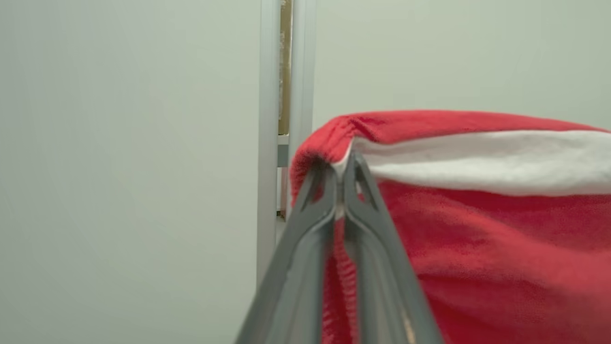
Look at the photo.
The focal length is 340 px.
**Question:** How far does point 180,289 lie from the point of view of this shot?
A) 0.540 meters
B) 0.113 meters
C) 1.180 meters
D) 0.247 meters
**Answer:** A

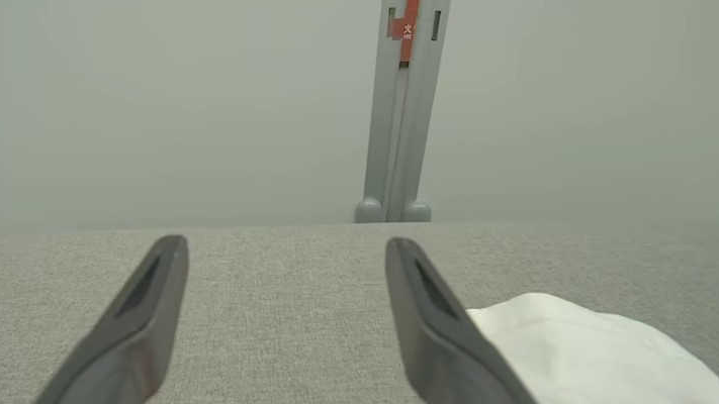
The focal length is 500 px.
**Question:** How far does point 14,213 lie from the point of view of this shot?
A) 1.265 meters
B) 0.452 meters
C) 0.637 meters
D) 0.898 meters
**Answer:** C

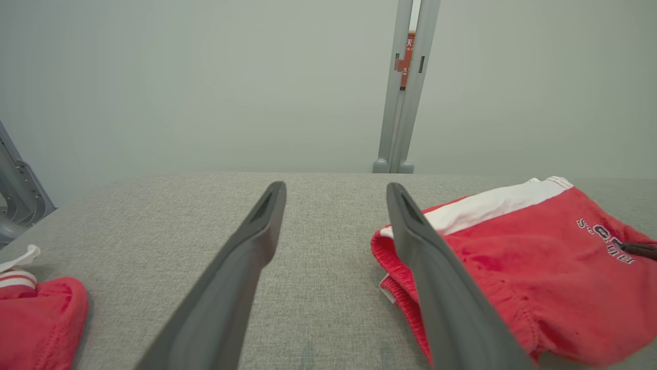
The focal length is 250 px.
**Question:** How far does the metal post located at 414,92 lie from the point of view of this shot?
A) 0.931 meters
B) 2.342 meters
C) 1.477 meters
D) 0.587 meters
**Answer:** D

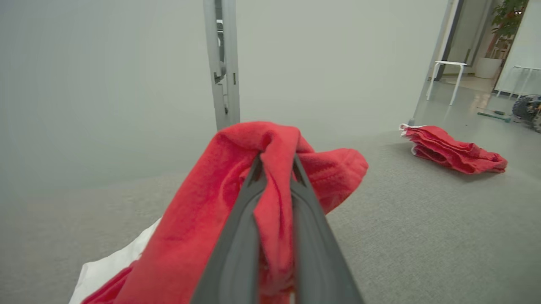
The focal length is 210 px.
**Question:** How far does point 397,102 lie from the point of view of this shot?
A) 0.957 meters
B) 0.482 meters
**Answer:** A

